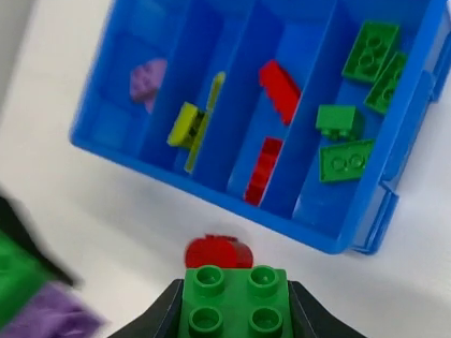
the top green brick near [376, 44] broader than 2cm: yes
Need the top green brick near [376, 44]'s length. The true length of the top green brick near [376, 44], not its pixel size, is 5.1cm.
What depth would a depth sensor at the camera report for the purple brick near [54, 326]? The image puts the purple brick near [54, 326] at a depth of 16.8cm.
